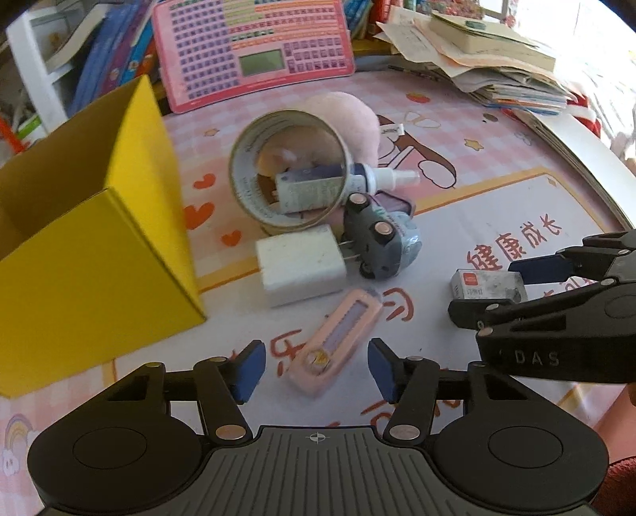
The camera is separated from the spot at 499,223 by 23.2cm.
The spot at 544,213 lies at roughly 24.0cm from the camera.
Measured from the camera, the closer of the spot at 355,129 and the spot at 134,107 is the spot at 134,107.
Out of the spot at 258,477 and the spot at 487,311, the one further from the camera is the spot at 487,311.
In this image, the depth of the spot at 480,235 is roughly 22.5cm.
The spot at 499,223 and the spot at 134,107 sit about 31.1cm from each other.
